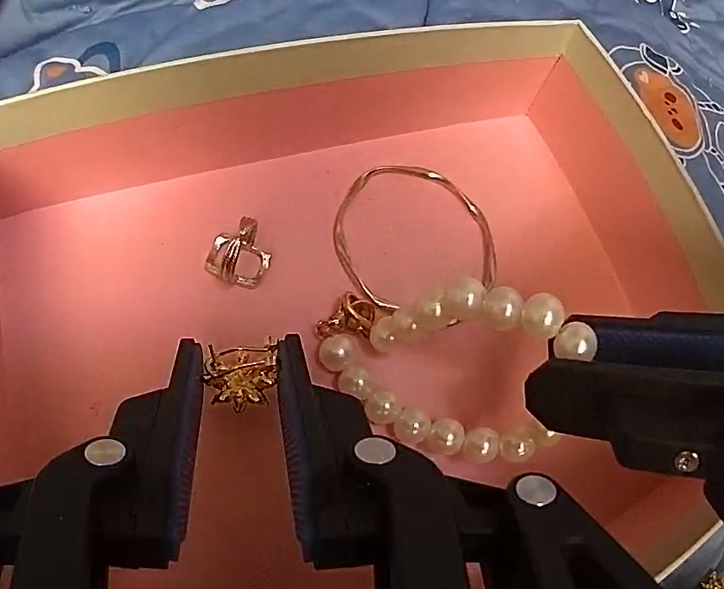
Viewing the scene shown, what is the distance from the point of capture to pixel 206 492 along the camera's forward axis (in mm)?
123

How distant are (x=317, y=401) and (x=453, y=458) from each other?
0.198ft

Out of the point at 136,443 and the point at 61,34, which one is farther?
the point at 61,34

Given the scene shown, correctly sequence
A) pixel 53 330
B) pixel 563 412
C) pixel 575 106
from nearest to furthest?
pixel 563 412 < pixel 53 330 < pixel 575 106

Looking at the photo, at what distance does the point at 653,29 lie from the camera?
24.0cm

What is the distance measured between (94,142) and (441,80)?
0.105 metres

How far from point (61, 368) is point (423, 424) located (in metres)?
0.097

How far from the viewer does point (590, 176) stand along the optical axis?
0.173 meters

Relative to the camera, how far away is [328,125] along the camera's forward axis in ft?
0.508

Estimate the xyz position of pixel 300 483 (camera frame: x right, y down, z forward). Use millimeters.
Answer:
(-9, 31, 82)

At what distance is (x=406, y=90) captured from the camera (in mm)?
153

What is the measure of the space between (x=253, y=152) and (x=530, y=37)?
0.097 metres

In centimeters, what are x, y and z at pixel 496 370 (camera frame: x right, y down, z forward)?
(4.0, 2.3, 15.2)

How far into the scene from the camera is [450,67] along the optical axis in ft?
0.491

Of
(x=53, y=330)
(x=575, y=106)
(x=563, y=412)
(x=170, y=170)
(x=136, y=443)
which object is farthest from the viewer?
(x=575, y=106)

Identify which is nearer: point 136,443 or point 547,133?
point 136,443

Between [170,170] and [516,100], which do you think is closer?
[170,170]

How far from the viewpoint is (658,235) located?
0.492ft

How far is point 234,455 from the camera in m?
0.128

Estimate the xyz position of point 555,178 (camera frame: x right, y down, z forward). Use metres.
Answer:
(0.073, -0.040, 0.184)

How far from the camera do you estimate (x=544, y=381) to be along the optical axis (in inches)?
4.19

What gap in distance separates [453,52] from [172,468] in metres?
0.132

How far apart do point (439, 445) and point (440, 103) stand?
10.6 centimetres
